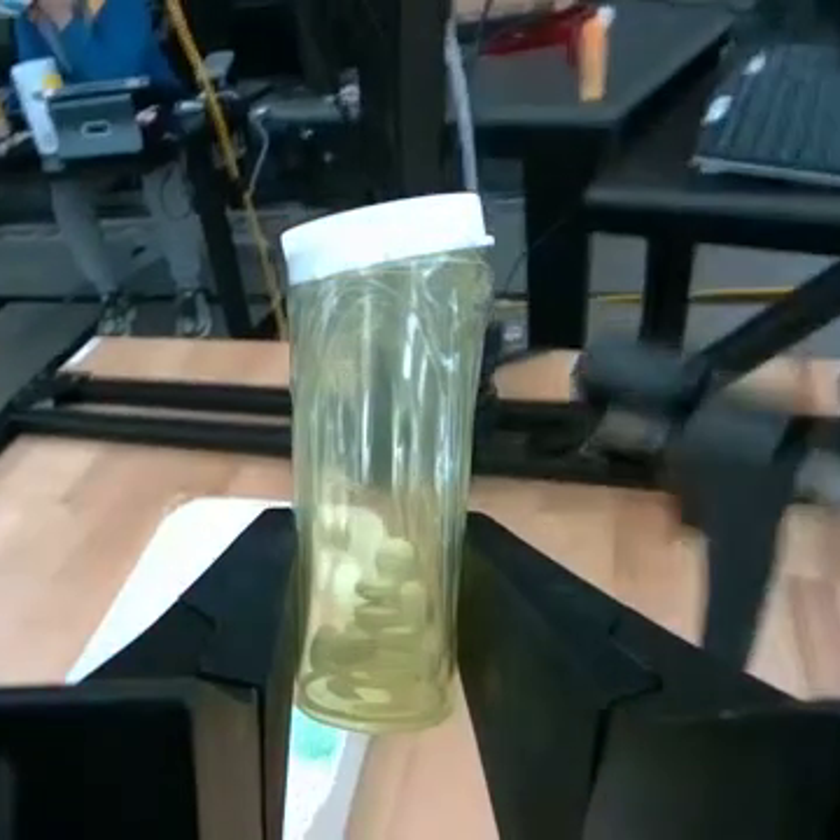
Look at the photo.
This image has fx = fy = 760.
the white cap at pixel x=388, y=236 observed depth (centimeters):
9.1
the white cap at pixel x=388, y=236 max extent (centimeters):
2.5
